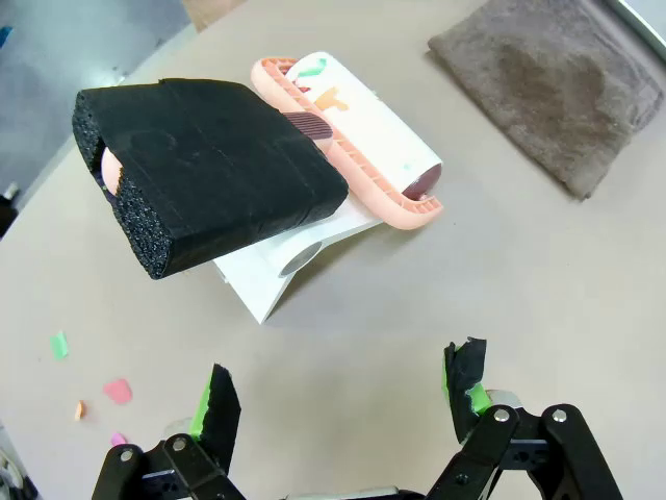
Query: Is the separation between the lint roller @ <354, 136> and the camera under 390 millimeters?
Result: yep
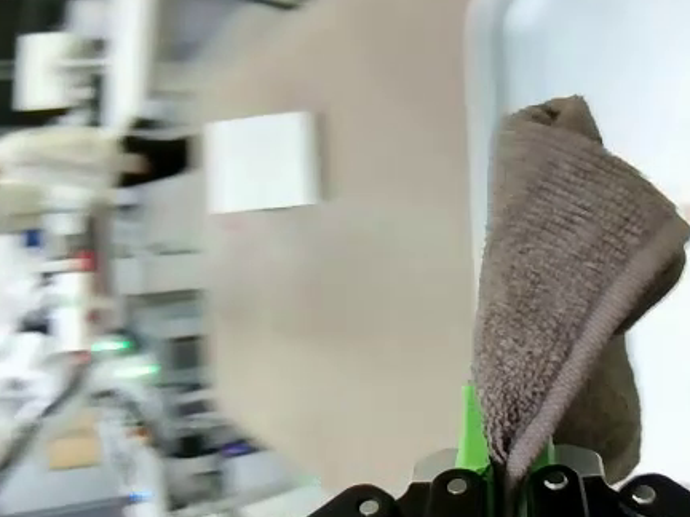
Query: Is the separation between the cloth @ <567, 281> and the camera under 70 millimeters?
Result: nope
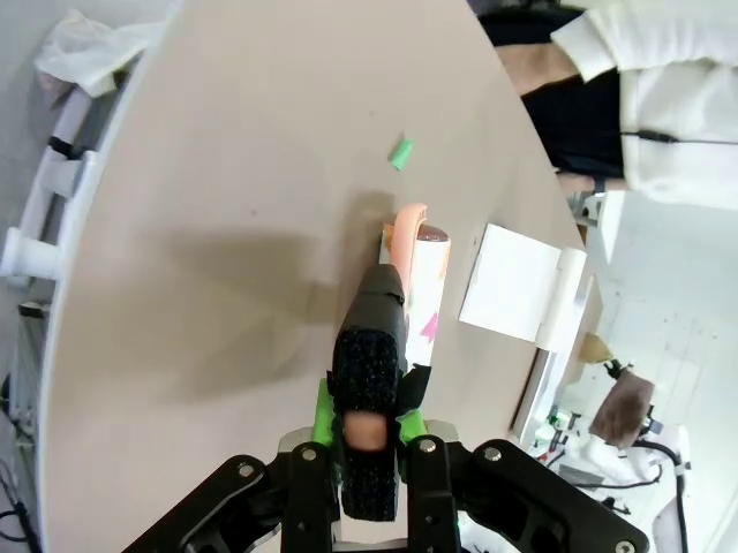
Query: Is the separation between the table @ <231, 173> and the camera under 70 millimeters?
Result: nope
